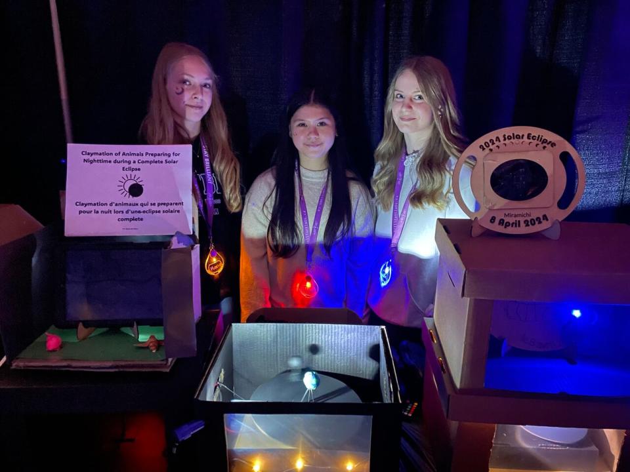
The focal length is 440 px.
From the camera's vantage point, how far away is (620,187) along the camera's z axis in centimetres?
155

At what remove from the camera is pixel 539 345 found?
101 centimetres

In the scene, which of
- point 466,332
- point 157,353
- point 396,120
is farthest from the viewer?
point 396,120

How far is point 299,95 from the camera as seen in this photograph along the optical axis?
58.9 inches

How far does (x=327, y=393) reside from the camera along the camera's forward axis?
103 cm

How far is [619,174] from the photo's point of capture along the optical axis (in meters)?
1.53

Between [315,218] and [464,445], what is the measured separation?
90cm

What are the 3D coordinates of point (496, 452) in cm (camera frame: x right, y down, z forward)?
(41, 49, 100)

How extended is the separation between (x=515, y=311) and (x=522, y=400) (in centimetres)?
22

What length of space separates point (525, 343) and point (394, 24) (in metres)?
1.11

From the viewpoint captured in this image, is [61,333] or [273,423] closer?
[273,423]

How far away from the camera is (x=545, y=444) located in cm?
99

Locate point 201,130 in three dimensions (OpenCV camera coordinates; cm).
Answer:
(-40, -38, 155)

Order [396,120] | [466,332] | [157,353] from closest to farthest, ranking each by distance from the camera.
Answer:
[466,332], [157,353], [396,120]

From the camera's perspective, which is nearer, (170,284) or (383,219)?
(170,284)

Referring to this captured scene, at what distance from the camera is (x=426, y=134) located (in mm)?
1500

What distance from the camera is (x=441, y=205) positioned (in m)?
1.49

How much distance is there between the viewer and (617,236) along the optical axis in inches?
40.1

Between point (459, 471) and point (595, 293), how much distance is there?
0.48 m

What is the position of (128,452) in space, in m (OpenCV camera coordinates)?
(-0.51, 0.59, 1.19)

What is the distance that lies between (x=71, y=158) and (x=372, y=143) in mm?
981

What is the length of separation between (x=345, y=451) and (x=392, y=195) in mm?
920

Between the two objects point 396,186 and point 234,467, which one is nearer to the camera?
point 234,467
